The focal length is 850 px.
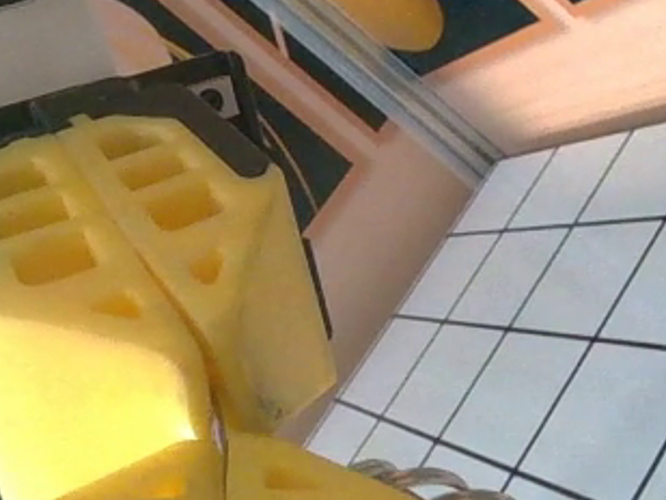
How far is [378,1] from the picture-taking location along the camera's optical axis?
2.715 ft

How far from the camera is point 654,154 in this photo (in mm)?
676

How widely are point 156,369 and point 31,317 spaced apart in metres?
0.017

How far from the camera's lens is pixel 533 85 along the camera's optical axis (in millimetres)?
804

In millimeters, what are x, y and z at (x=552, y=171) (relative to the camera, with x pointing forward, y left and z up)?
(796, -194, 72)

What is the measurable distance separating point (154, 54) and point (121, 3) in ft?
0.206

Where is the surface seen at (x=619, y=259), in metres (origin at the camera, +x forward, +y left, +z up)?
(0.626, -0.195, -0.005)

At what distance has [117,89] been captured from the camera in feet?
0.492

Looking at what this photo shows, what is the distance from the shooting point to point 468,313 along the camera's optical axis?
2.453 ft

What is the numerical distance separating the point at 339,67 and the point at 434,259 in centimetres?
22.6

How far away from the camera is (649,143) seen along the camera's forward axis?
69.3cm

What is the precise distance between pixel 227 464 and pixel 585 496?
0.455m

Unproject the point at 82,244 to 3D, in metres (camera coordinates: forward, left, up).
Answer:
(0.111, 0.033, 0.001)

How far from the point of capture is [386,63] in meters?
0.909

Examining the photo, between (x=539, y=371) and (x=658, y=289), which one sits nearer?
(x=658, y=289)

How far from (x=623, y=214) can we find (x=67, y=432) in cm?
60.9

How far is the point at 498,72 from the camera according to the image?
81.9cm

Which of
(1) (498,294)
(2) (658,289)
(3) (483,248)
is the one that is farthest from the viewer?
(3) (483,248)

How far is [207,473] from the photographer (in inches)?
3.22

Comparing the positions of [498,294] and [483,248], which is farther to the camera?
[483,248]

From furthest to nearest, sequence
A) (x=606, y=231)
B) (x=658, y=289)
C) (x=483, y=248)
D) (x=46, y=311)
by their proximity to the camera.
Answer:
(x=483, y=248)
(x=606, y=231)
(x=658, y=289)
(x=46, y=311)
